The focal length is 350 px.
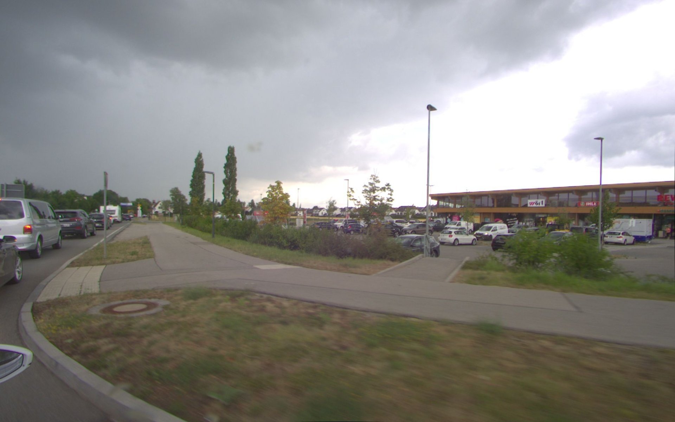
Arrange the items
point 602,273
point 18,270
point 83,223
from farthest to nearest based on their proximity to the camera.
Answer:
1. point 83,223
2. point 602,273
3. point 18,270

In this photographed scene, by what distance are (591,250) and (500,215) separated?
213 ft

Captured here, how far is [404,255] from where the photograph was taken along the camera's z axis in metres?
12.6

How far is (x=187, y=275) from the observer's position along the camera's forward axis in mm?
8023

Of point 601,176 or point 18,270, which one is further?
point 601,176

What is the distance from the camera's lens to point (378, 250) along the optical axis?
12739mm

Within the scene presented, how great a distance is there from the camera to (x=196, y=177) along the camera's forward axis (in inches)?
3084

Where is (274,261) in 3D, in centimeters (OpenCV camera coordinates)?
(-205, 138, 1110)

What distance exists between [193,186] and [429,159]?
7215 centimetres

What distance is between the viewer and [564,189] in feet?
209

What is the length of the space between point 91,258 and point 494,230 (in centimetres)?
3852

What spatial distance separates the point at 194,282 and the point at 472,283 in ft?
19.8

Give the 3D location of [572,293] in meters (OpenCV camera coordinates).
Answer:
(4.70, 1.46, 6.93)

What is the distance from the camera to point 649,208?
48.4 m

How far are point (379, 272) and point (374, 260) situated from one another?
7.40 feet

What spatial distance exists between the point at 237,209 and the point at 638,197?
62927mm

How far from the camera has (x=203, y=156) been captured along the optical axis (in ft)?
260

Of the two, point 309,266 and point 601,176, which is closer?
point 309,266

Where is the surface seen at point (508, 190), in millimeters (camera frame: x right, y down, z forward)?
(36252, -5504, 73395)

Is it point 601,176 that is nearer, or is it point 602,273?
point 602,273

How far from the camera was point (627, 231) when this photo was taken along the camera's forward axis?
136 ft

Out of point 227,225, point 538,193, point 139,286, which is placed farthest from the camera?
point 538,193

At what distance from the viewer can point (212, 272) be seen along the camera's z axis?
8.57m
